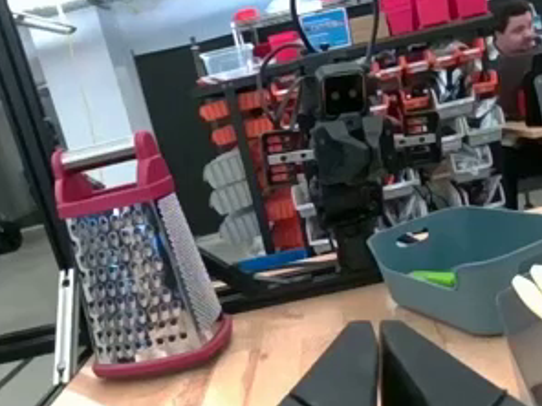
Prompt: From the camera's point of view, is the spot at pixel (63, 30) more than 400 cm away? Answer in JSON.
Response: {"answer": true}

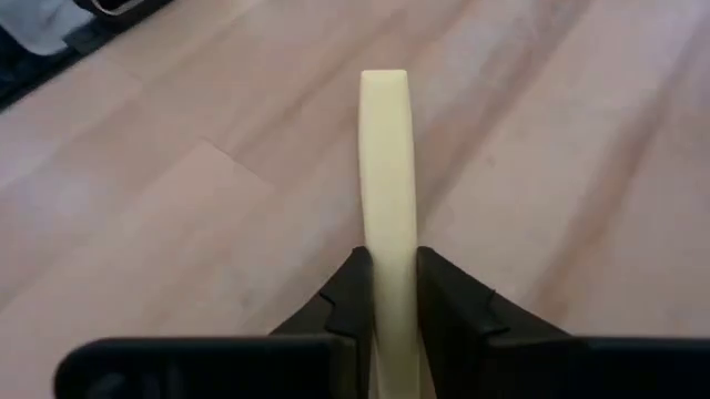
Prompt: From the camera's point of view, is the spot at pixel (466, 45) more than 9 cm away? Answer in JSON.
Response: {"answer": true}

